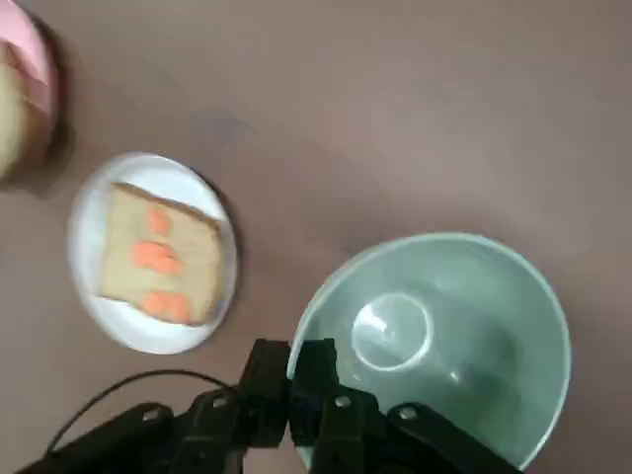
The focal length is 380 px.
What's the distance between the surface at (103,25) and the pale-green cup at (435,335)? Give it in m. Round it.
Looks like 0.43 metres.
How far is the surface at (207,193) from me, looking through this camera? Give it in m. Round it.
Somewhere near 0.33 metres.
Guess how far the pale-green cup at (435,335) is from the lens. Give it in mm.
181 millimetres or so.
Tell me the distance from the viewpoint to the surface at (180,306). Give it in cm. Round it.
Looks like 34 centimetres.
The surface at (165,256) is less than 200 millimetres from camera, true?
No
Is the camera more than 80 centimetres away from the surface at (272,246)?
No
